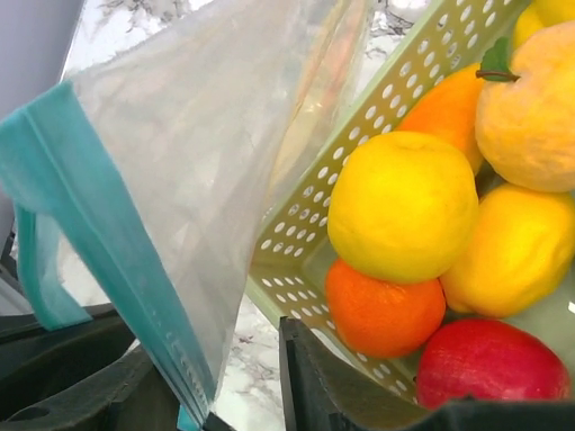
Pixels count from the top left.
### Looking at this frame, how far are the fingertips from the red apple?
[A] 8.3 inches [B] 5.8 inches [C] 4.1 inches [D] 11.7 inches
[B] 5.8 inches

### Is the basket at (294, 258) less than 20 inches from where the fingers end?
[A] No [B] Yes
[B] Yes

